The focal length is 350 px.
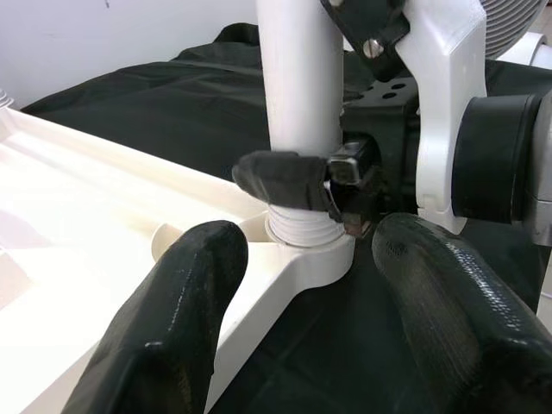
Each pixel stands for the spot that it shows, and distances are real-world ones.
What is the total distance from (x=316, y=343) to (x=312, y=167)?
10.6 cm

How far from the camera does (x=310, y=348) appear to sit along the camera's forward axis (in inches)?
7.73

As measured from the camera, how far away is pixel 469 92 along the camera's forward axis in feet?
0.406

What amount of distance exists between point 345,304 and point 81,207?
227 mm

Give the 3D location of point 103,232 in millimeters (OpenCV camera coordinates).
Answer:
(-133, 21, 264)

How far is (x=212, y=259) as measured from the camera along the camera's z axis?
7.7 cm

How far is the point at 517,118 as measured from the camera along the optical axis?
0.376ft

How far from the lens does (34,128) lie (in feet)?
1.275

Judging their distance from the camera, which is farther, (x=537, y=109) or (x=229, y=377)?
(x=229, y=377)

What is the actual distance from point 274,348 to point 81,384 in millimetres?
153

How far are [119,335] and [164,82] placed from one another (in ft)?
1.689

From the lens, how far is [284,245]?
20.7 cm

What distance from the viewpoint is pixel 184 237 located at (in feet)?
0.280

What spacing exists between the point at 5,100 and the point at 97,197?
0.283 metres

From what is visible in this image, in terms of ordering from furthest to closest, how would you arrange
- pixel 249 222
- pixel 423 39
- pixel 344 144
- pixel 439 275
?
1. pixel 249 222
2. pixel 344 144
3. pixel 423 39
4. pixel 439 275

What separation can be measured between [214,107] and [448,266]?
0.408 m

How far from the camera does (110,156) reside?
0.317 metres

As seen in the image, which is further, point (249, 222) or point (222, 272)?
point (249, 222)

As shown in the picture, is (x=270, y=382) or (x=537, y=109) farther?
(x=270, y=382)

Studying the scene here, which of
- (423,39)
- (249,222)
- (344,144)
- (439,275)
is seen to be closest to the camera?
(439,275)

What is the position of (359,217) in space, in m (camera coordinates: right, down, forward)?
(0.034, 0.005, 0.145)

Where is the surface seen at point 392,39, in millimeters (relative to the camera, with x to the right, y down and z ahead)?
(37, -54, 112)

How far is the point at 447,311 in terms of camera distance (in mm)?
64
